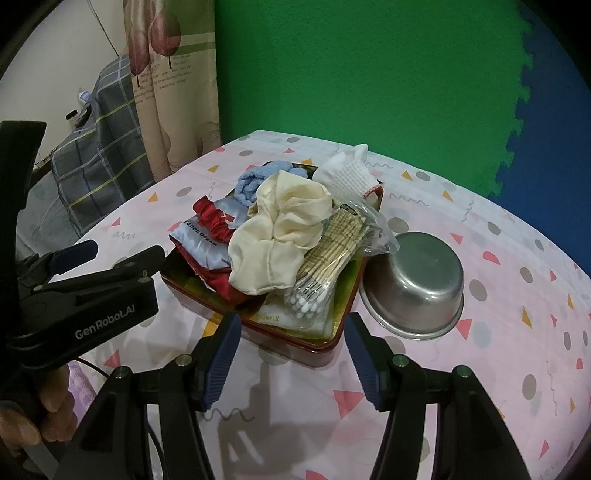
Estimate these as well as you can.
distant one of the surface at (173, 131), the surface at (421, 119) = The surface at (173, 131)
the surface at (331, 370) depth from viewpoint = 17.1 centimetres
range the surface at (96, 222) to the surface at (460, 214) = 101.7 centimetres
real distance the surface at (331, 370) to the surface at (358, 280) = 7.9 centimetres
front-most of the surface at (460, 214), the surface at (358, 280) = The surface at (358, 280)
the surface at (104, 213) depth = 58.6 centimetres
the surface at (96, 222) depth from viewpoint = 58.2 centimetres
